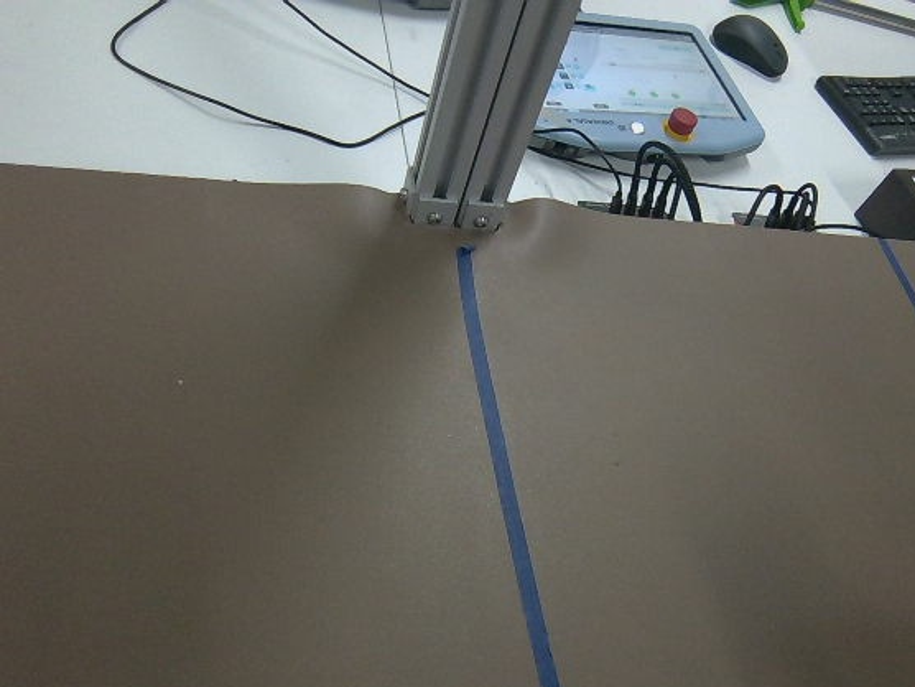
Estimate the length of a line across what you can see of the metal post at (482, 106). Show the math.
Actual span ≈ 6.5 cm
Endpoints: (431, 93), (536, 121)
Span in the image = √((536 - 431)² + (121 - 93)²) = 109 px
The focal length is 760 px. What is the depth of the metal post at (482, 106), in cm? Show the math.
Distance from the camera = focal length × actual span / span in the image = 760 × 6.5 / 109 = 45.3 cm
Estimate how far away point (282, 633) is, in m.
0.357
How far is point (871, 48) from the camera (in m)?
1.150
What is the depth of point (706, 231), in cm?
61.5
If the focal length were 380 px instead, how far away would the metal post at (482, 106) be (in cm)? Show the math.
Distance from the camera = focal length × actual span / span in the image = 380 × 6.5 / 109 = 22.7 cm
